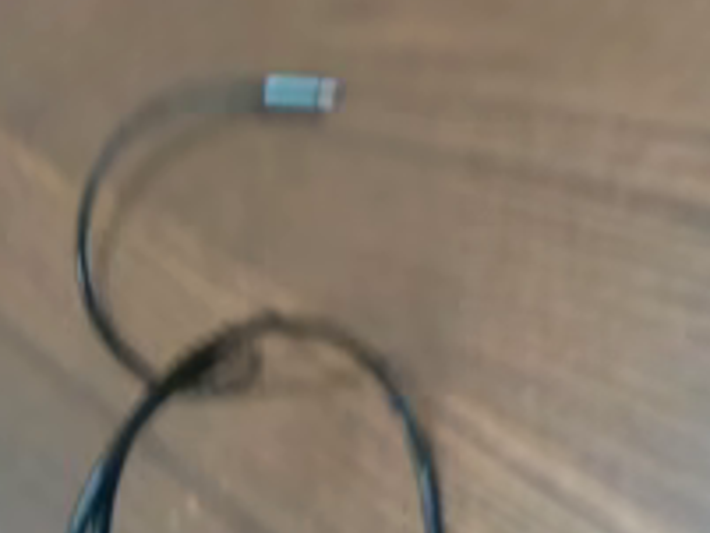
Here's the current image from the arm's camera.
the spot at x=644, y=270 vs the spot at x=263, y=12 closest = spot at x=644, y=270
the spot at x=619, y=481 ↔ the spot at x=595, y=86 distance (millimeters) = 139
the spot at x=213, y=333 vs the spot at x=619, y=481 depth delta (millimeters) = 113
the spot at x=687, y=104 camera range (millimeters) = 373
